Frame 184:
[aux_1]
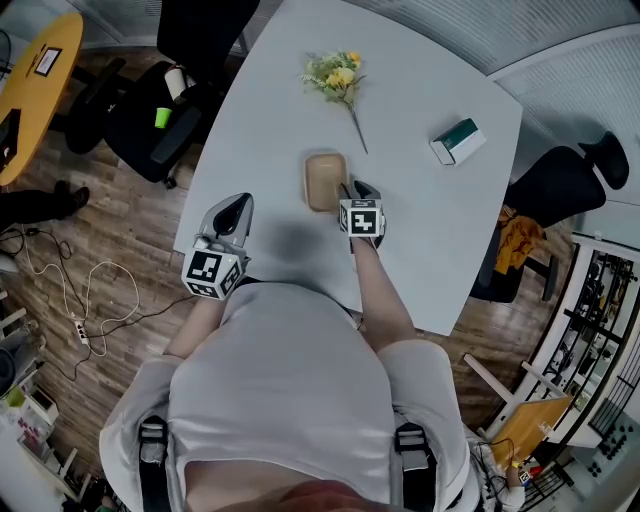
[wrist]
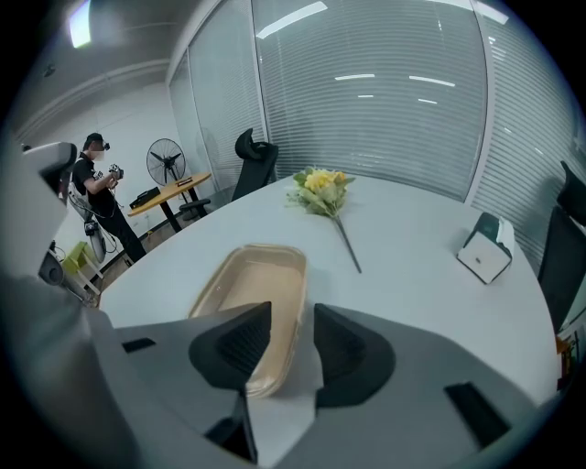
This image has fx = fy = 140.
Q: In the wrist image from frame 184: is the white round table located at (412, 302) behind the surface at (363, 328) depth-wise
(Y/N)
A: Y.
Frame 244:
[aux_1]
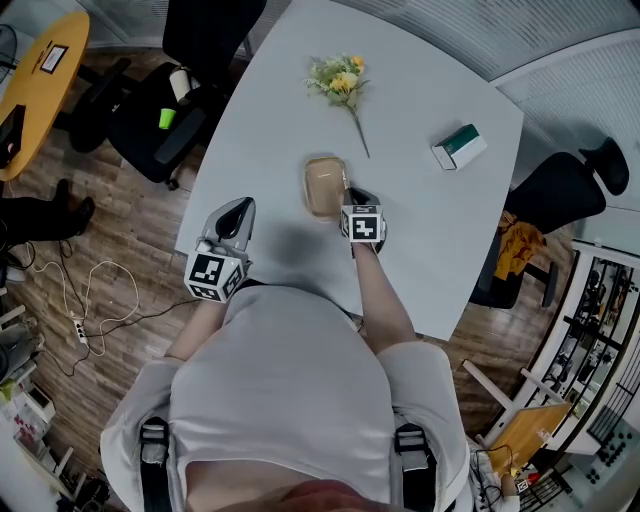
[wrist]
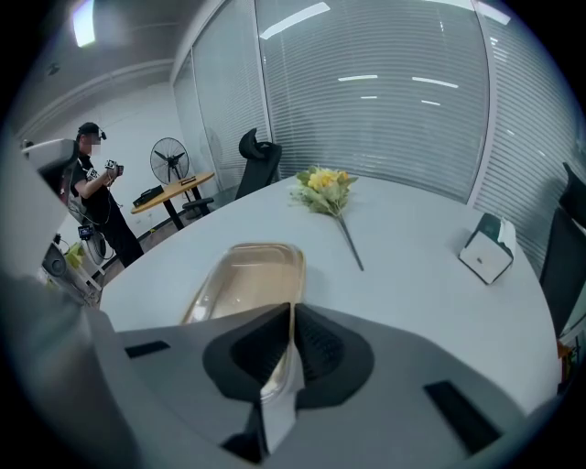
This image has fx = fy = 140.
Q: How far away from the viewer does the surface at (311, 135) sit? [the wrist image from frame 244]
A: 25.2 inches.
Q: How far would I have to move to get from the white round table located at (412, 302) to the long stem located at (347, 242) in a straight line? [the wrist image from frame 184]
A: 5.5 inches.
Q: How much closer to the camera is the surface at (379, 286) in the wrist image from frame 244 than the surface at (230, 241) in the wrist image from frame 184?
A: 4.6 inches.
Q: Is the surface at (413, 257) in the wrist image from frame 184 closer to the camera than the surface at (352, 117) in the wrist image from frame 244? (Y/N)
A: Y.
